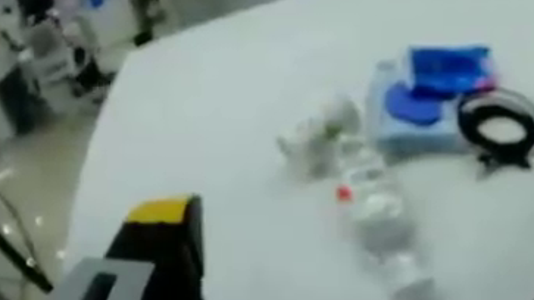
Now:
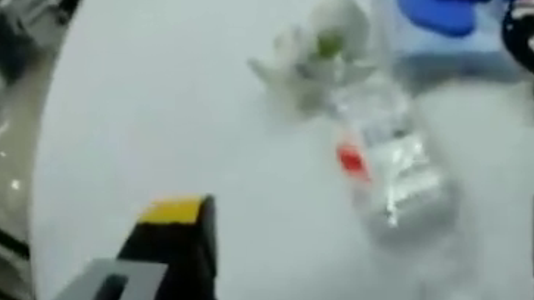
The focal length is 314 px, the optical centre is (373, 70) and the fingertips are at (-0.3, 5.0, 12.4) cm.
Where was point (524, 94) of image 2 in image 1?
[472, 161]
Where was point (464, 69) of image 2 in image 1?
[428, 147]
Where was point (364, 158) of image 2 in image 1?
[352, 190]
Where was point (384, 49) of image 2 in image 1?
[371, 135]
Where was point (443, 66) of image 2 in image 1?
[413, 146]
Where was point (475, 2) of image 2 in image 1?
[442, 100]
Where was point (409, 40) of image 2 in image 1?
[389, 129]
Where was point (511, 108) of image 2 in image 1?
[462, 171]
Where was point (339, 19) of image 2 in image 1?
[340, 114]
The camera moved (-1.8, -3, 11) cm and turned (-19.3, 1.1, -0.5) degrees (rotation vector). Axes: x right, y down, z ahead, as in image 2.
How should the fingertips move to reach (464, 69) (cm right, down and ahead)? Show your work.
Match in image 1: (428, 147)
Lens distortion: small
With the camera's turn undone = (428, 147) rotated by (19.3, -1.1, 0.5) degrees = (420, 40)
Parallax in x = 420 - 464 = -44 px
Pixels from centre = 420 - 373 = 47 px
Depth = (focal length * move right - pixels from centre * move ahead) / parallax = (314 * (-1.8) - 47 * 11) / (-44) = (-565.2 - 517) / (-44) = -1082.2 / (-44) = 24.6 cm
Right of the camera ~ 7.3 cm
Down from the camera ~ -0.1 cm
From the fingertips = (right, down, depth) - fingertips = (7.3, -0.1, 24.6) - (-0.3, 5.0, 12.4) = (7.6, -5.1, 12.2) cm
Between the fingers? no
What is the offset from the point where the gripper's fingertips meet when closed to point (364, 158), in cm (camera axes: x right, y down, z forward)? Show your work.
Match in image 1: (352, 190)
Lens distortion: too large to triangulate
Depth by eye ~ 15.3 cm
Right of the camera = (x - centre x) * depth / focal length = (364 - 373) * 15.3 / 314 = -0.4 cm
Down from the camera = (y - centre y) * depth / focal length = (158 - 70) * 15.3 / 314 = 4.3 cm
From the fingertips = (right, down, depth) - fingertips = (-0.4, 4.3, 15.3) - (-0.3, 5.0, 12.4) = (-0.1, -0.7, 2.9) cm
Between the fingers? no
